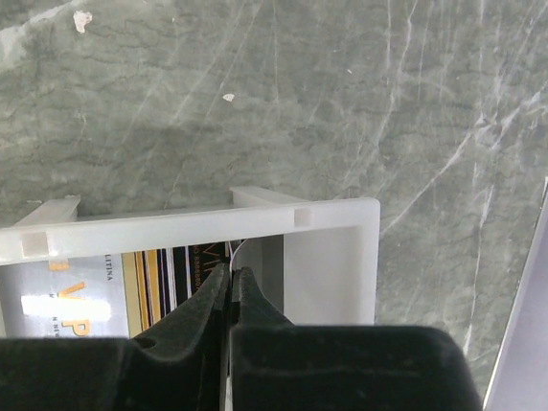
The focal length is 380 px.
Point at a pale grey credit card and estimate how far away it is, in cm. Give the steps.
Position in the image: (67, 299)
Edges: (2, 306), (124, 295)
Size in pixels = √((124 − 2)² + (306 − 295)²) = 122 px
Actual size ≈ 5.3 cm
Depth = focal length × actual size ÷ size in pixels = 380 × 5.3 ÷ 122 = 16.5 cm
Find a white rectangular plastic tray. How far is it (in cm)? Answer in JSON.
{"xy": [340, 272], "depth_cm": 16.8}
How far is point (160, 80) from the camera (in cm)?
18.7
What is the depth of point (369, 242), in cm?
15.3
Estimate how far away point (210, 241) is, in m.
0.133
